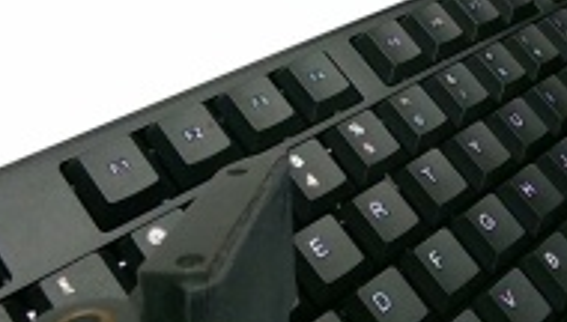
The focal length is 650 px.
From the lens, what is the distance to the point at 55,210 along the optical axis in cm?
15.0

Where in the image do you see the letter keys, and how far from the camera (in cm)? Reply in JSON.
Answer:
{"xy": [481, 150], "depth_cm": 17.5}

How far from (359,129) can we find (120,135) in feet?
0.190

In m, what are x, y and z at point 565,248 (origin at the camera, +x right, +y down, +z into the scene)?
(0.076, 0.024, 0.165)

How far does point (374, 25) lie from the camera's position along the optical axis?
195 mm

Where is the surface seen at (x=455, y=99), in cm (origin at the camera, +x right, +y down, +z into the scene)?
(5.0, -1.8, 18.3)

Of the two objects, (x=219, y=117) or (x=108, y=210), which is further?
(x=219, y=117)

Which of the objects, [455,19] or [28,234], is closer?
[28,234]

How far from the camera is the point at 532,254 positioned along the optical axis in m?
0.163

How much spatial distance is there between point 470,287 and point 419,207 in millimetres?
24

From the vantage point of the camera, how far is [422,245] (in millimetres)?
157

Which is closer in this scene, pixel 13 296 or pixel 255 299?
pixel 255 299

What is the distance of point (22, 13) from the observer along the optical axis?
0.199m

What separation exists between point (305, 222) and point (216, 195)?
0.229 feet

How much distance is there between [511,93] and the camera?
19.3 cm

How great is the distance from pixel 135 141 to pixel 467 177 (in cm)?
8.6

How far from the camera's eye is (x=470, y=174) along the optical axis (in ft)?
0.569

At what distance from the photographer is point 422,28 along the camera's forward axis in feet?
0.639
